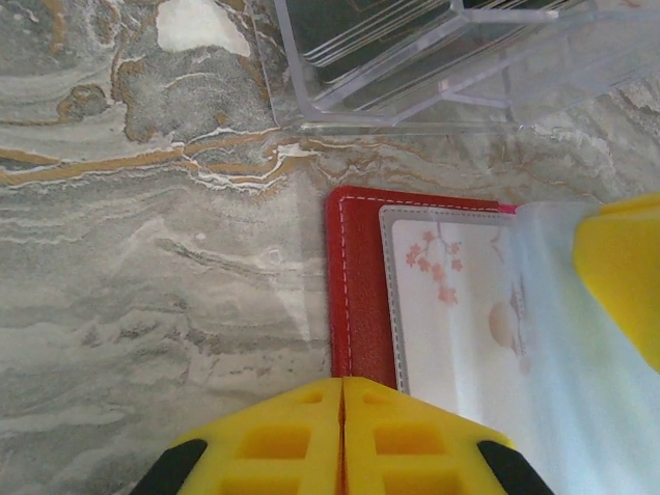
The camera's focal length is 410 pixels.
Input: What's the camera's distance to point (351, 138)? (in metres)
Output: ~0.111 m
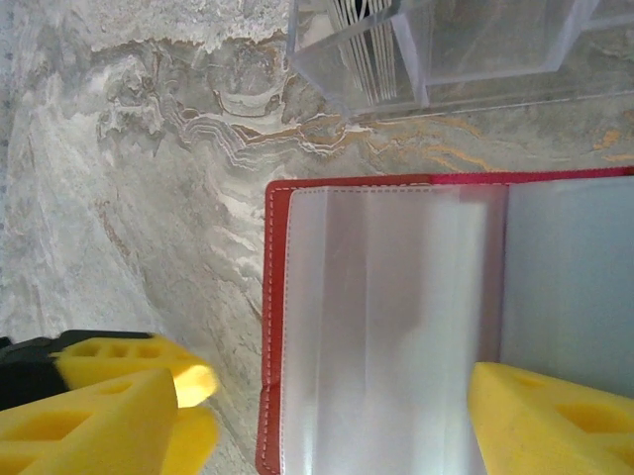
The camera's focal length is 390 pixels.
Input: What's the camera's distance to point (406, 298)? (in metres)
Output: ~0.103 m
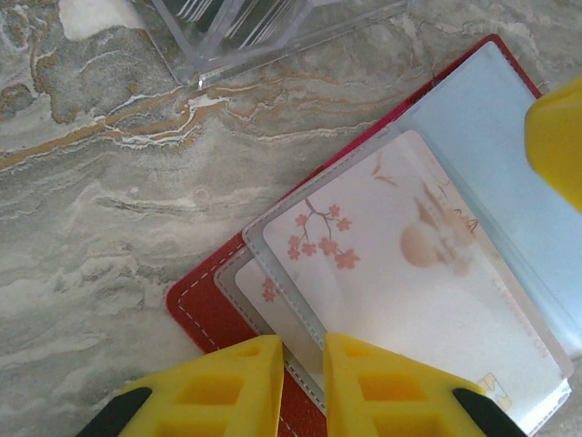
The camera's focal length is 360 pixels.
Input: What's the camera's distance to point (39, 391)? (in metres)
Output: ~0.079 m
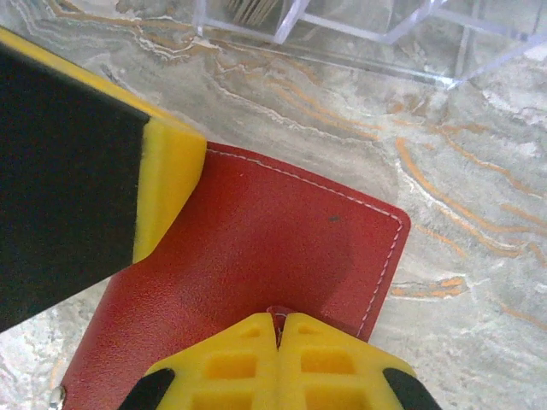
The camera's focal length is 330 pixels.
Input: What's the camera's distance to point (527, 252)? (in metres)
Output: ~0.106 m
